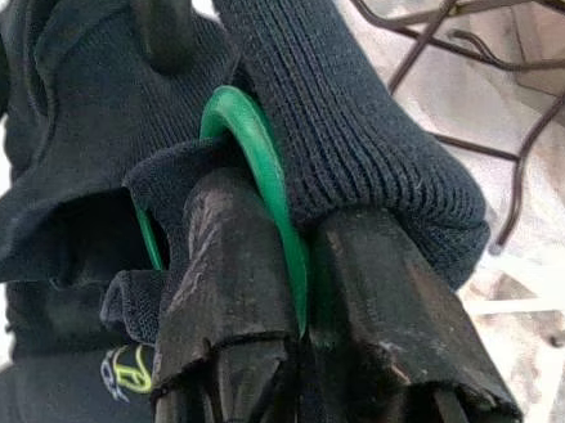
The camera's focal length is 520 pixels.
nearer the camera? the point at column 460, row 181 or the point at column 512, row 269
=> The point at column 460, row 181 is closest.
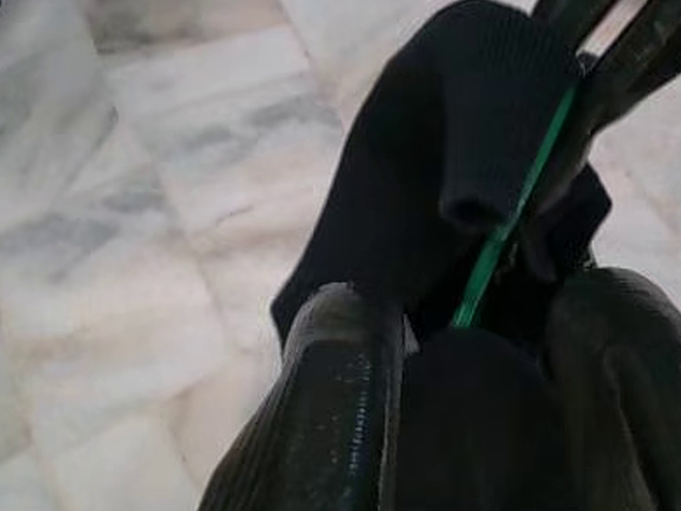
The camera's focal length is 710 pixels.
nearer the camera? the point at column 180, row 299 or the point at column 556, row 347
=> The point at column 556, row 347 is closest.
